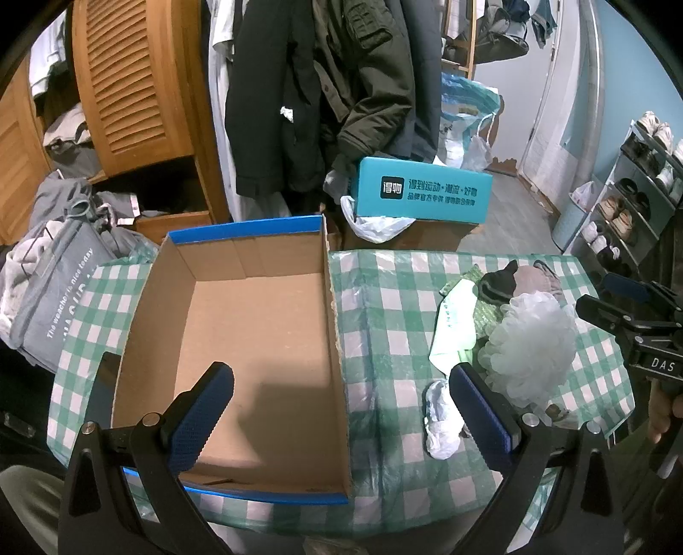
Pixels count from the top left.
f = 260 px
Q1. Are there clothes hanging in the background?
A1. Yes, several dark ones.

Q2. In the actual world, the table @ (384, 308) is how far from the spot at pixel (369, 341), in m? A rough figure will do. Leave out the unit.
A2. 0.06

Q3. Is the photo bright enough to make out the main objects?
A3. Yes, the central area is well enough lit to see the main objects, though the corners are dark.

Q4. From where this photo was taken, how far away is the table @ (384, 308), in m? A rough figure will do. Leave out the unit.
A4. 0.36

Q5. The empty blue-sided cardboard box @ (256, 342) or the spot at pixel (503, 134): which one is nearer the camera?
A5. empty blue-sided cardboard box @ (256, 342)

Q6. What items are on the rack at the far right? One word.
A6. Shoes

